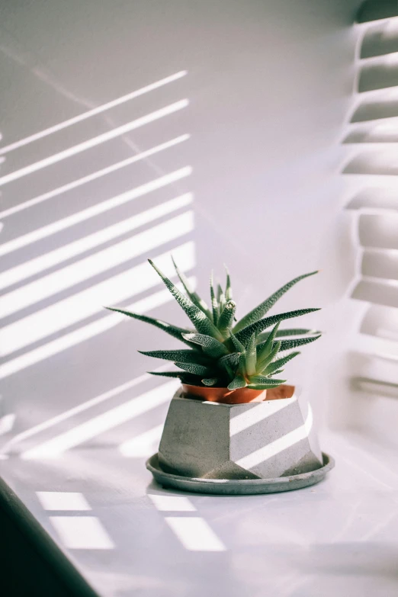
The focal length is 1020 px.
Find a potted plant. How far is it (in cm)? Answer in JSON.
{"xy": [234, 389], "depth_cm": 76.4}
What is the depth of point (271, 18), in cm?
93.4
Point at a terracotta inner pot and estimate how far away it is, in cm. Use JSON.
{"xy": [236, 394], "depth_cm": 76.9}
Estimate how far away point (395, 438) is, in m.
0.903
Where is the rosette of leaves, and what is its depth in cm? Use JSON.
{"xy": [229, 338], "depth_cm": 78.0}
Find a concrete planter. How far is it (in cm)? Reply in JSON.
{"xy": [239, 438], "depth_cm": 74.8}
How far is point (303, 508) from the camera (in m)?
0.723
